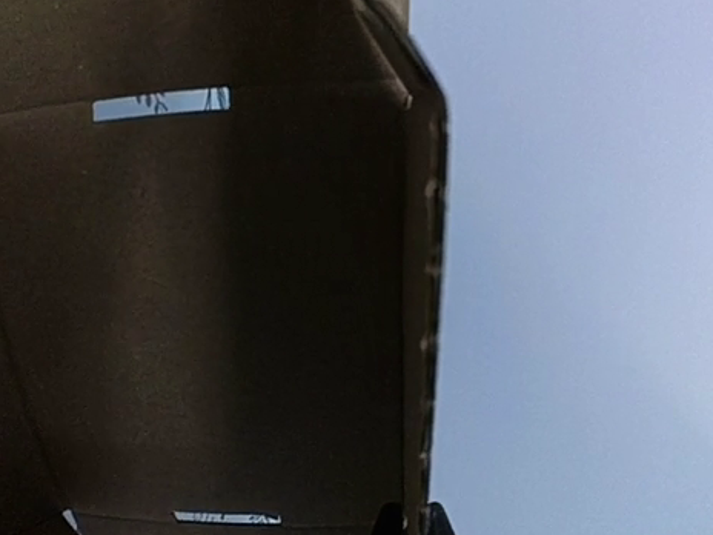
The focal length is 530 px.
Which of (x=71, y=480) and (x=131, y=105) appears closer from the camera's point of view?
(x=131, y=105)

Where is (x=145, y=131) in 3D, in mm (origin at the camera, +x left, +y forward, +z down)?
(42, 95, -26)

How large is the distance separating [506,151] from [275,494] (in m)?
0.422

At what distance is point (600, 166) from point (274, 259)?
1.413ft

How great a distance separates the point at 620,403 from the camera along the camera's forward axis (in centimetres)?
45.2

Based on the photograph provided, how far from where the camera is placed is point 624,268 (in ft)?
1.462

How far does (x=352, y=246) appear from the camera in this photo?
10.4cm

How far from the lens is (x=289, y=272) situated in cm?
10.6

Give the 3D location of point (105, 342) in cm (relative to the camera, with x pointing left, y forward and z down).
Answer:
(5.7, 11.0, 1.7)

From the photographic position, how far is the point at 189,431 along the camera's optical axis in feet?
0.386

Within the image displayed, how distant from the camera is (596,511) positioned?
1.512 ft

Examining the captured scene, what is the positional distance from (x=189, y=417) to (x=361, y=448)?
4.1 cm

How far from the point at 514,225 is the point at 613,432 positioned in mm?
230

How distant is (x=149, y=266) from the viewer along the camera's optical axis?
10.5 centimetres

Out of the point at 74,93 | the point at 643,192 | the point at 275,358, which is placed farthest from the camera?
the point at 643,192

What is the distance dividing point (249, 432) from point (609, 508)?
19.21 inches

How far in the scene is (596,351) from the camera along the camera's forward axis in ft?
1.501

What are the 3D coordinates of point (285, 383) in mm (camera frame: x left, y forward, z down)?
(16, 114, 26)

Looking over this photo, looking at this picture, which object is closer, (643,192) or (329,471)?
(329,471)

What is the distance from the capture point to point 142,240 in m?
0.103

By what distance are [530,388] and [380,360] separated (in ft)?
1.353

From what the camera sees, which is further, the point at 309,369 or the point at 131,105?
the point at 309,369

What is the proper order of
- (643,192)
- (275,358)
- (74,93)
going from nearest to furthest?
(74,93), (275,358), (643,192)
